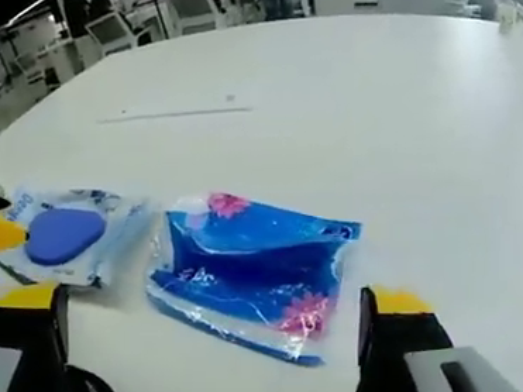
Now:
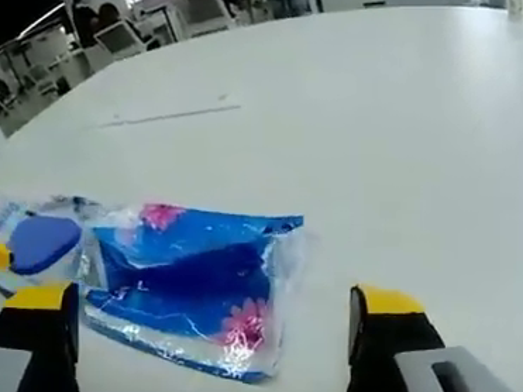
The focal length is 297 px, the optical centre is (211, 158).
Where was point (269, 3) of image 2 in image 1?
[262, 0]
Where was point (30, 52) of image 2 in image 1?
[17, 40]
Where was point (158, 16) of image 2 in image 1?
[149, 8]
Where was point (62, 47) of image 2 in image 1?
[51, 36]
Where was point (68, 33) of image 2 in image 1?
[57, 22]
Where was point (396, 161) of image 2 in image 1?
[395, 164]
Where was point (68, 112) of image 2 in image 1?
[67, 103]
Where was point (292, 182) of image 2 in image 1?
[305, 180]
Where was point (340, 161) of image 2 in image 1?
[346, 163]
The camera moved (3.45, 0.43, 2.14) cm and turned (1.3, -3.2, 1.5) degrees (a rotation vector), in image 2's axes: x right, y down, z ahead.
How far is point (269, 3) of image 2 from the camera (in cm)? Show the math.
Match in image 1: (262, 0)
Lens distortion: too large to triangulate
Depth by eye ≈ 243.0 cm
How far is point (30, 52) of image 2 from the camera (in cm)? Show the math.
Match in image 1: (17, 40)
Lens distortion: too large to triangulate
Depth by eye ≈ 482.4 cm
